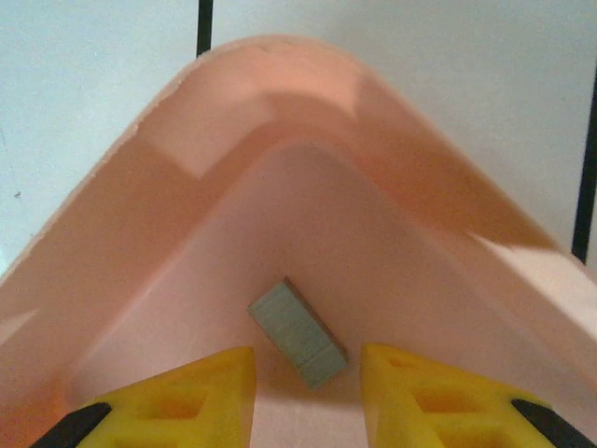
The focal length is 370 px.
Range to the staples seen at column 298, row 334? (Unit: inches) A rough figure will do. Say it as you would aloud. Four inches
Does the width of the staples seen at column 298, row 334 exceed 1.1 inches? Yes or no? No
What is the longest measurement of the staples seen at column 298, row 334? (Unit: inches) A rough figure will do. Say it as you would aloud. One inch
